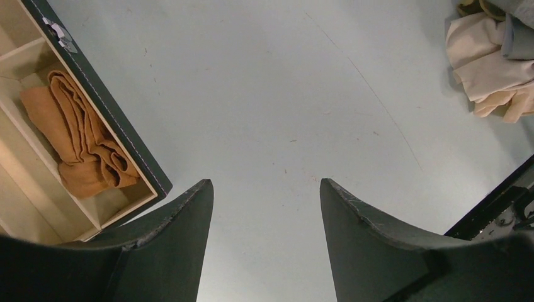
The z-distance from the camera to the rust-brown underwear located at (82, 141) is 23.3 centimetres.
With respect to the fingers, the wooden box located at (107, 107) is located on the left.
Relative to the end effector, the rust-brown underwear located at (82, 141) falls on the left.
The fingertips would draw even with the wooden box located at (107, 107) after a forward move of 10.5 centimetres.
